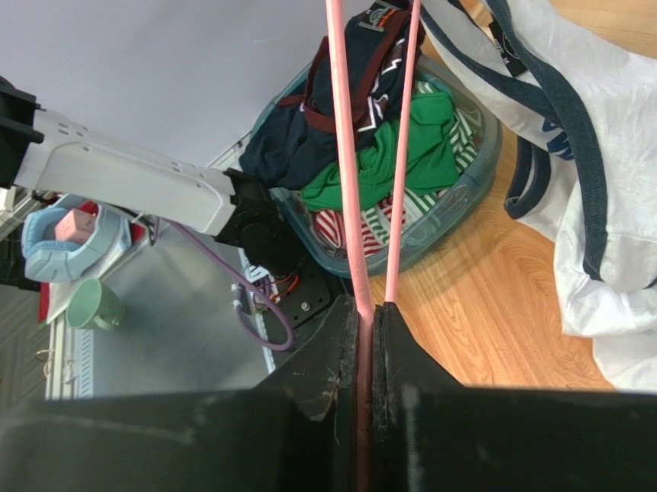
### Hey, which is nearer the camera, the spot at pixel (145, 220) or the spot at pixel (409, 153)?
spot at pixel (409, 153)

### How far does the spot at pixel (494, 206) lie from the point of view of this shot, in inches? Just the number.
21.1

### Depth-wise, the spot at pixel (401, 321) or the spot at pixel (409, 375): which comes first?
spot at pixel (409, 375)

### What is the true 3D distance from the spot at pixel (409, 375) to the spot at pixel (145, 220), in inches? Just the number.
36.5

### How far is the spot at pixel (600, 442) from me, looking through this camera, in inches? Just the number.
1.2

